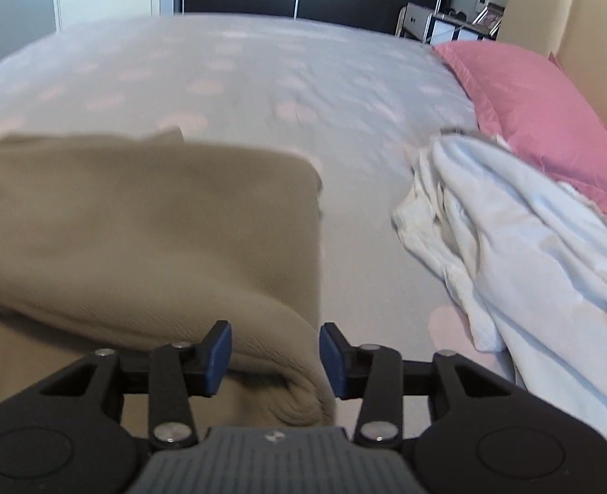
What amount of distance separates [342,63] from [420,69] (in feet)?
0.855

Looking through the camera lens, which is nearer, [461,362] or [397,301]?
[461,362]

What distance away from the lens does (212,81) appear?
602 mm

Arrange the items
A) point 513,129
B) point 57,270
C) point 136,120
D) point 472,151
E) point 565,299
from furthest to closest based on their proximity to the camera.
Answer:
point 513,129
point 136,120
point 472,151
point 565,299
point 57,270

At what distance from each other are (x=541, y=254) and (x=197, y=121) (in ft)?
1.530

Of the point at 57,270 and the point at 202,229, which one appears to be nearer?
the point at 57,270

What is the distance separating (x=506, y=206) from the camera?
30.7 cm

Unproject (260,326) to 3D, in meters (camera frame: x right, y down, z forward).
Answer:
(-0.025, 0.046, 0.202)

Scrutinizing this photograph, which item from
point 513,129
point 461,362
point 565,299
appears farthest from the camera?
point 513,129

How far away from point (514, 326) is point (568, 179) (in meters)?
0.458

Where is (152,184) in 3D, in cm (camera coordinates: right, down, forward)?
(-12.0, -5.0, 26.4)

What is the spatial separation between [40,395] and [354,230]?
0.326 m

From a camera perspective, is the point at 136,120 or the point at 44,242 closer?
the point at 44,242

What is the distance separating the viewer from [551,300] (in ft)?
0.778

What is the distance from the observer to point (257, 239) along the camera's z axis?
0.854 feet

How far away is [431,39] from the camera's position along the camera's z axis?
1.349m

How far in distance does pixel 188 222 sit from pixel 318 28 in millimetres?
1131

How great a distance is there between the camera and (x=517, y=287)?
256 mm

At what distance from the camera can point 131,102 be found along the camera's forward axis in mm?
511

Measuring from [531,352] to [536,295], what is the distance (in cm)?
4.6

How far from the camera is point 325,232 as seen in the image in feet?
1.149

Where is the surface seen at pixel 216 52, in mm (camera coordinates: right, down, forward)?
(-203, -469, 744)

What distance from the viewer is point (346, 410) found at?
8.78 inches
